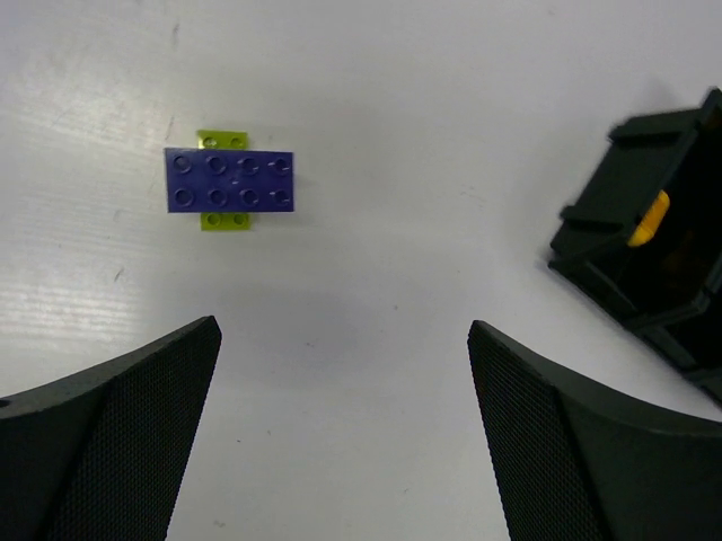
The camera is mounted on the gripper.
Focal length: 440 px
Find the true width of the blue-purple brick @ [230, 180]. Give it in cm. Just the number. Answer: 3.1
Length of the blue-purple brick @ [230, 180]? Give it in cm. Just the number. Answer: 6.3
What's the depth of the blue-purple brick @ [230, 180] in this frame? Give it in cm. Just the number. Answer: 22.1
